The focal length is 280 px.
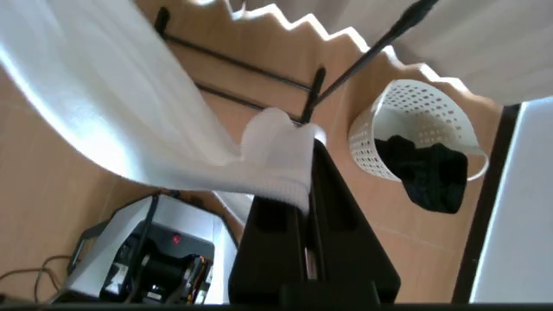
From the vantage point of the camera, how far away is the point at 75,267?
0.952 meters

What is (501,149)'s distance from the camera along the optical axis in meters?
1.378

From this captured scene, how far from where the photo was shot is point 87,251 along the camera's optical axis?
94.2 centimetres

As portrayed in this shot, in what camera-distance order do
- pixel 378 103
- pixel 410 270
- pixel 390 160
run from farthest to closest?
pixel 410 270, pixel 390 160, pixel 378 103

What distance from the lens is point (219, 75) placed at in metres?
1.270

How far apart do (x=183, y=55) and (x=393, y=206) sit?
1194mm

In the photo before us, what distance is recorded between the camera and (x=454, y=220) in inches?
54.39

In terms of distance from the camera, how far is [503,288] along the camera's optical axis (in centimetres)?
116.6

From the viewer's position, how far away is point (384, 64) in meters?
1.369

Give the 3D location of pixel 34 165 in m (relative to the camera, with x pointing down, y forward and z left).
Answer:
(0.039, 1.150, 0.982)

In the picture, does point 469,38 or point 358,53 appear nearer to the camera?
point 469,38

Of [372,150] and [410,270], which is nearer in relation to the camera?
[372,150]

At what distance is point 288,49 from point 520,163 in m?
1.183

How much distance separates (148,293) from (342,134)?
3.304 feet

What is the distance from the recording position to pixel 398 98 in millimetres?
1186

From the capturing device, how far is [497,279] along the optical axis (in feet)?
3.939

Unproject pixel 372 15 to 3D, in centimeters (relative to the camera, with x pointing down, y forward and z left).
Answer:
(-56.6, 113.4, -40.0)

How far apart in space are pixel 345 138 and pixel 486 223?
782mm

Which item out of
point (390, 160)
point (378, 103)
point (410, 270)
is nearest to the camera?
point (378, 103)

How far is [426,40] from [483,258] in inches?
40.23

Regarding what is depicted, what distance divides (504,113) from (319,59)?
3.249 feet

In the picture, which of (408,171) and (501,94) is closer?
(408,171)

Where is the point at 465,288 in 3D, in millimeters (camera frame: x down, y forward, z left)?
(623, 1314, -900)
